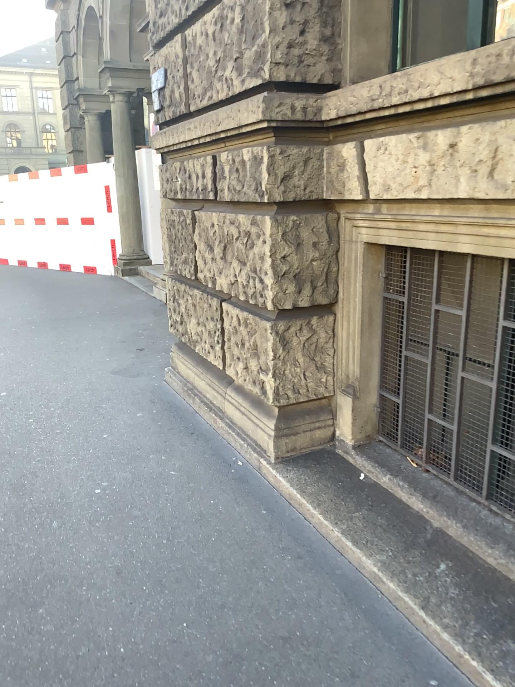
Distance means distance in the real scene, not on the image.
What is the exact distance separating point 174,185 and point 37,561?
2416 mm

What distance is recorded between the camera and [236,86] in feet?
9.16

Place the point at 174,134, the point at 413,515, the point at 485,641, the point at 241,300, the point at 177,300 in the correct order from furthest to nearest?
the point at 177,300 → the point at 174,134 → the point at 241,300 → the point at 413,515 → the point at 485,641

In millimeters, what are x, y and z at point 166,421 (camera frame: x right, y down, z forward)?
(-592, 561, 3729)

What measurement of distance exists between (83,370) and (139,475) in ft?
6.72

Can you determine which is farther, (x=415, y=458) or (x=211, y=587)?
(x=415, y=458)

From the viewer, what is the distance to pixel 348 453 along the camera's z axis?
9.36 ft

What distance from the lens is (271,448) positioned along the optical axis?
296 cm

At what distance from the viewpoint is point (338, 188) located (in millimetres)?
2541

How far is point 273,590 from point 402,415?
3.58 ft

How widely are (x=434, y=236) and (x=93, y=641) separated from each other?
1.90m

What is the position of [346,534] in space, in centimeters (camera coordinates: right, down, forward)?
(37, 81, 232)

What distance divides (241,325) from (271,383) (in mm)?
444

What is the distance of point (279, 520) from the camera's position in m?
2.56

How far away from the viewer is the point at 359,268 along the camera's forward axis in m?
2.71

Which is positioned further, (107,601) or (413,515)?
(413,515)

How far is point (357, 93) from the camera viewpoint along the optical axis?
2.33 m

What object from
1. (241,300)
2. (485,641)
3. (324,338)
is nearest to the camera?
(485,641)

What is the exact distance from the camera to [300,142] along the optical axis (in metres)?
2.68

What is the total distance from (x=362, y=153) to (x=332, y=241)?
444mm

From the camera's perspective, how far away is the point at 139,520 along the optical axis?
2617 mm

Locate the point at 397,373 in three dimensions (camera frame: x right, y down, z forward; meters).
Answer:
(0.69, 0.18, 2.80)

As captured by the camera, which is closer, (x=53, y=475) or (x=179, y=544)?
(x=179, y=544)
